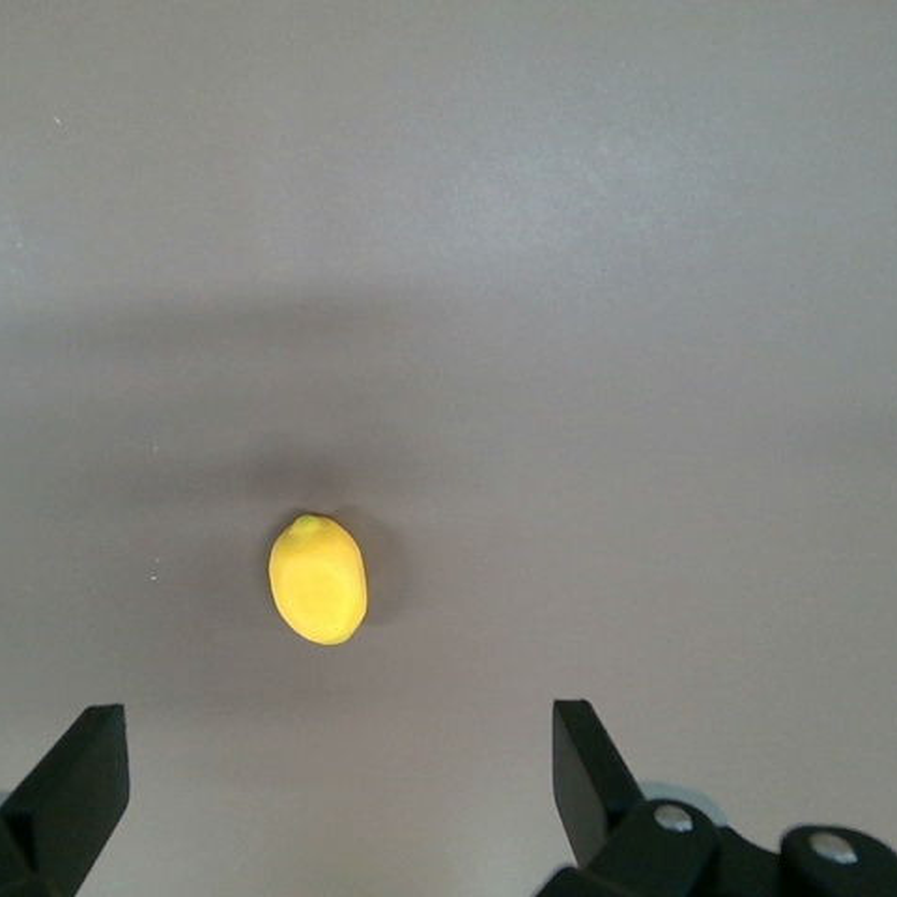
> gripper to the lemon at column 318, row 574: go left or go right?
The lemon at column 318, row 574? left.
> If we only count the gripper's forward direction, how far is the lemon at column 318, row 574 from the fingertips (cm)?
Around 29.0 centimeters to go.
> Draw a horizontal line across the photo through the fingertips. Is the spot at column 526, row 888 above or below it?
The spot at column 526, row 888 appears below the fingertips in the photo.
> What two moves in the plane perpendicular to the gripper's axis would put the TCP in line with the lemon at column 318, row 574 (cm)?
Go 3.0 centimeters left and 5.2 centimeters down.
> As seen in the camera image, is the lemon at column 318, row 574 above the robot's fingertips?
Yes.
